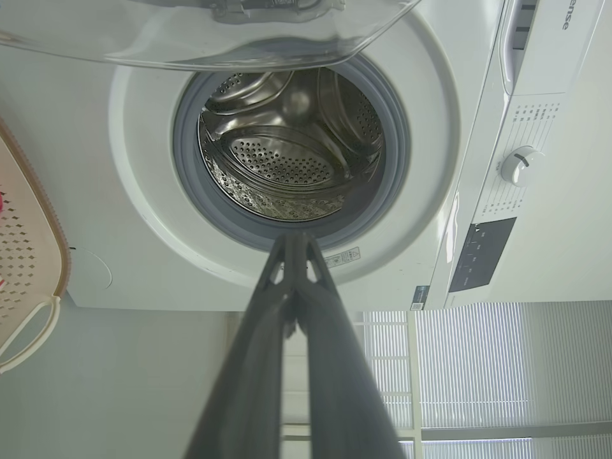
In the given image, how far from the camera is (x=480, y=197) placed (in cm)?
47.9

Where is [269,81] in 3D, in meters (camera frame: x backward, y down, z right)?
(-0.734, -0.352, -0.086)

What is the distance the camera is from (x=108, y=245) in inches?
21.14

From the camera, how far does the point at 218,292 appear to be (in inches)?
23.36

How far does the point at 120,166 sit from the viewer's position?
1.488 ft

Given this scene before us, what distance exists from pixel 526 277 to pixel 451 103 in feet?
1.347

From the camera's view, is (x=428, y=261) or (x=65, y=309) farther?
(x=65, y=309)

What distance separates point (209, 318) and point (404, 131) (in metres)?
1.368

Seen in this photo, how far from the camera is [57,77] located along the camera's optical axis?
1.254 feet

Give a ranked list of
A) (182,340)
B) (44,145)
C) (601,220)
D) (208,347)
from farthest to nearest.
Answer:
(208,347)
(182,340)
(601,220)
(44,145)

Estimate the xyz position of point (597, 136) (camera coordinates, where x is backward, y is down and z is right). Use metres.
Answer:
(-0.435, -0.135, 0.425)

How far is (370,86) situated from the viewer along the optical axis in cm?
39.6

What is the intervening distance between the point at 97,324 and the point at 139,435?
0.418m

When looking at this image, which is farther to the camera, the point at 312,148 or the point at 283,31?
the point at 312,148

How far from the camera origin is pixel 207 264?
566 millimetres

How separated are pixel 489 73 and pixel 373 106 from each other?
0.145 metres

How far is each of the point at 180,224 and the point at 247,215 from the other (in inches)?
4.41

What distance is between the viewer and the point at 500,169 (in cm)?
45.5

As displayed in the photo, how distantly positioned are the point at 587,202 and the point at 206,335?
144.1 cm

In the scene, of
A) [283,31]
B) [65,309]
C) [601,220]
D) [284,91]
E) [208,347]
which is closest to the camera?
[283,31]

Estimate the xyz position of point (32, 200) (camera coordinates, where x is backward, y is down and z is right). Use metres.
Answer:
(-0.418, -0.039, -0.372)

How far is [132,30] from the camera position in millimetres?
354

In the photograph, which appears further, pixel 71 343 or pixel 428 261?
pixel 71 343
